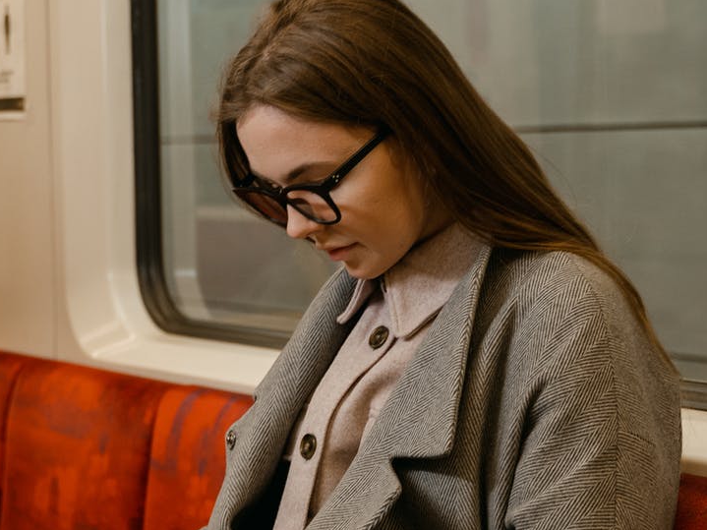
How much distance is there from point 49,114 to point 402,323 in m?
1.85

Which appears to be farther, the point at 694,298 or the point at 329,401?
the point at 694,298

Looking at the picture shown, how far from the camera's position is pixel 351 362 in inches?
71.1

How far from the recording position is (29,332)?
11.5 feet

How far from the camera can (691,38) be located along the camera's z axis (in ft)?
7.50

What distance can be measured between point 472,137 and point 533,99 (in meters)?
0.86

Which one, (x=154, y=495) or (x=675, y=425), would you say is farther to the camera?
(x=154, y=495)

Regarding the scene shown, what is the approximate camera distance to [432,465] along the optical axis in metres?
1.59

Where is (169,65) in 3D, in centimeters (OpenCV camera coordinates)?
(-38, -41, 336)

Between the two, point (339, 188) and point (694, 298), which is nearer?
point (339, 188)

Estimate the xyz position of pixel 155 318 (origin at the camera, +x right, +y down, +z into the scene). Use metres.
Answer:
(-0.41, 0.11, 3.29)

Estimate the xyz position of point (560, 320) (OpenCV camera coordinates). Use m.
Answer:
(0.20, 0.05, 1.56)

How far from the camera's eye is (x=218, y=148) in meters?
1.88

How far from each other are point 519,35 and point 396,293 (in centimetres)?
94

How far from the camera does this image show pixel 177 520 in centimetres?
258

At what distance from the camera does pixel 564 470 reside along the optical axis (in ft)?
4.89

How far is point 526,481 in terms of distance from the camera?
151 centimetres

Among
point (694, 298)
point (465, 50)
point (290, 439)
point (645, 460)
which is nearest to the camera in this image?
point (645, 460)

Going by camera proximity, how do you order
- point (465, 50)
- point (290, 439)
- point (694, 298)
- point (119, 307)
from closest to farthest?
point (290, 439) < point (694, 298) < point (465, 50) < point (119, 307)

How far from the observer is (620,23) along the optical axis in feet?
7.85

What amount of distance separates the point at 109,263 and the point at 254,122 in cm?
165

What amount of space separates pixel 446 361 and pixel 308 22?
40 cm

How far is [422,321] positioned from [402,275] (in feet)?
0.21
